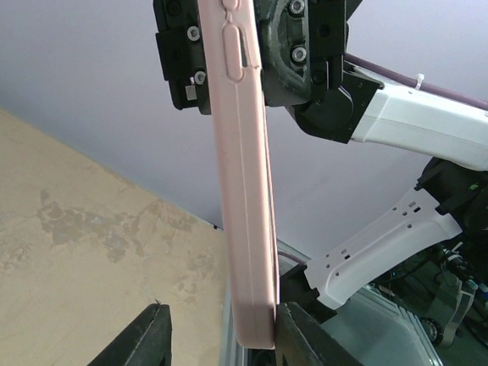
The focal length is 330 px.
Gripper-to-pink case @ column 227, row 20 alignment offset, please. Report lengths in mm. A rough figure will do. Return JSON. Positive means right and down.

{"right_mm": 1, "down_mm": -77}

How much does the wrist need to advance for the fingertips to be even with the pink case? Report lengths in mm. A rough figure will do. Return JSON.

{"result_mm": 13}

